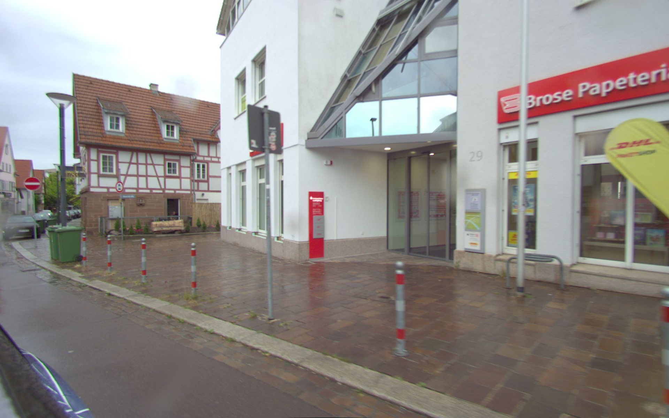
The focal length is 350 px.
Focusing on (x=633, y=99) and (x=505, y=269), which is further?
(x=505, y=269)

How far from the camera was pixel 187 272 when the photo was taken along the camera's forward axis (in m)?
25.3

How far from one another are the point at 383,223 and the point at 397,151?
2.22 m

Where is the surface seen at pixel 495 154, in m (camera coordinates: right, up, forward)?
(3.51, 1.10, 7.33)

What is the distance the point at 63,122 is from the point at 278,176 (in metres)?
7.15

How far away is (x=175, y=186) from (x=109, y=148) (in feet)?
15.0

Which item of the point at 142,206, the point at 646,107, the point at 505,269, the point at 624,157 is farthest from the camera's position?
the point at 142,206

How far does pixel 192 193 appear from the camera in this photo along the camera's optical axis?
84.5ft

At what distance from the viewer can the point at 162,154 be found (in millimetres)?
24242

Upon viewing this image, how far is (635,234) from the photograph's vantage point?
20.0 feet

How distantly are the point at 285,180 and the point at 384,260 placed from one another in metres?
3.55

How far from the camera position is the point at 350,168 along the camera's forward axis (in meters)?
10.2

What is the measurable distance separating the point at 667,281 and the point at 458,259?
4.17m

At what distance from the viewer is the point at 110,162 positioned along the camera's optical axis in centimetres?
2597

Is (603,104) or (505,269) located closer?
(603,104)

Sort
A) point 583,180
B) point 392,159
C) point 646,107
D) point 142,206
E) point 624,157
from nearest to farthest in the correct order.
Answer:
point 624,157
point 646,107
point 583,180
point 392,159
point 142,206

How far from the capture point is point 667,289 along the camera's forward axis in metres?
5.20

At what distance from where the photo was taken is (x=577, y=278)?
6.15 metres

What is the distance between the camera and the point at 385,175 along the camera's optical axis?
35.8ft

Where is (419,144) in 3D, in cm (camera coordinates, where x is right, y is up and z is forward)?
(248, 170, 956)

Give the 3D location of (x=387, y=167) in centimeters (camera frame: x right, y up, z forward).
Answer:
(183, 125, 1096)

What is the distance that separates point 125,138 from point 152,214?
508 centimetres
